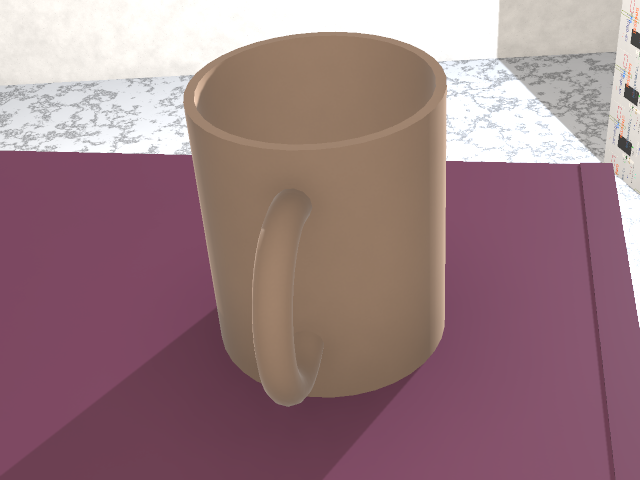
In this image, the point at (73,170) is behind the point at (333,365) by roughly 13.0 cm.
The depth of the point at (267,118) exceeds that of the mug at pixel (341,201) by 6.0 cm.
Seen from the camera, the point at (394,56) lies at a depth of 29.0 cm.
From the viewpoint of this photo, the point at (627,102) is 272.5 cm away.
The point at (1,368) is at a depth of 30.9 cm.
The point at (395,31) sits 354.2 cm from the camera.
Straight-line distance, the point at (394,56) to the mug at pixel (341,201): 6.4 cm.
